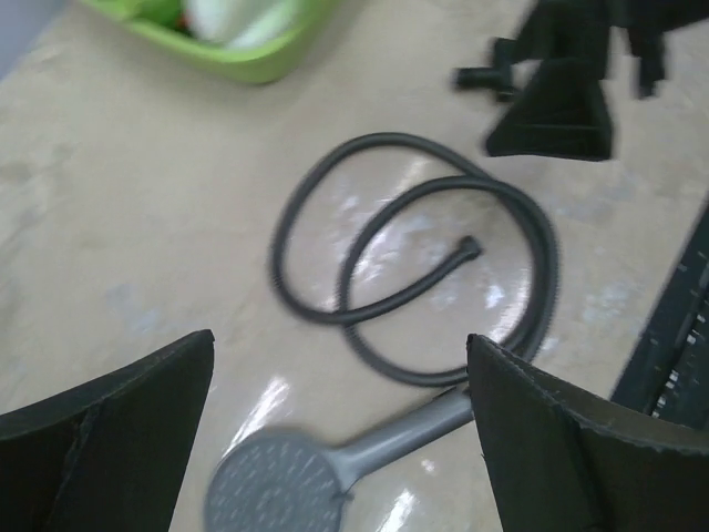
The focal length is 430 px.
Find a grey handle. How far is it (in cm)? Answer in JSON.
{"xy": [434, 420], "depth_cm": 37.5}
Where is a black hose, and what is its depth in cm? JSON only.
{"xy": [525, 338], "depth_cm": 40.3}
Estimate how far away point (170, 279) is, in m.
0.421
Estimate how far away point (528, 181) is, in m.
0.441
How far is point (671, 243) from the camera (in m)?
0.431
